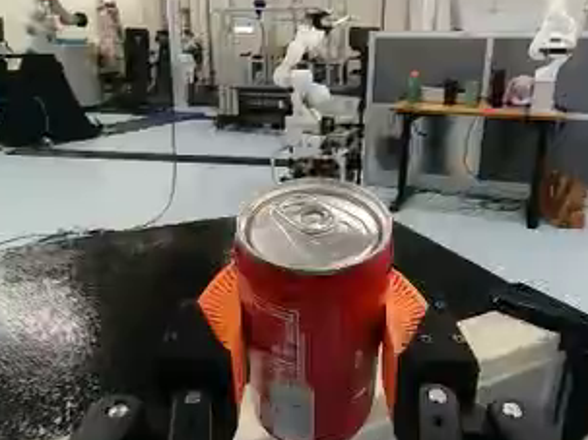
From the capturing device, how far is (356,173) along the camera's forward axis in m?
3.512

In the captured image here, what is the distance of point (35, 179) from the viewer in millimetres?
3944

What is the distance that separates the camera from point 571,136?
10.527 feet

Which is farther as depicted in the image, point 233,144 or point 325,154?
point 233,144

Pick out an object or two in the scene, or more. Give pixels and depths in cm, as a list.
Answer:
- red drink can (313, 371): 17.6 cm

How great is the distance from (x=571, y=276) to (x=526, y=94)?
1336 millimetres

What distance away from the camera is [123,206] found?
3.313 m

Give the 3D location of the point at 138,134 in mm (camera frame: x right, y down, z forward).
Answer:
(-1973, -1081, 6017)

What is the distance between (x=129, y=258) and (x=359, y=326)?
0.449 meters

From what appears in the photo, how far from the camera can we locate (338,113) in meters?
3.132

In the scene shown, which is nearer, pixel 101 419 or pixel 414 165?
pixel 101 419

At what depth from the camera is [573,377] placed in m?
0.368

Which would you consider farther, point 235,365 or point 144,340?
point 144,340

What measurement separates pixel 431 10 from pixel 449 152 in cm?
126.2

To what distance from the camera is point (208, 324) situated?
147 mm

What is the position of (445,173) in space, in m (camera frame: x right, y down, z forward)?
(1.189, -0.360, 3.597)

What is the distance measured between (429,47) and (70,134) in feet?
13.774

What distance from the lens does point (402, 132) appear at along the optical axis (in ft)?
10.741
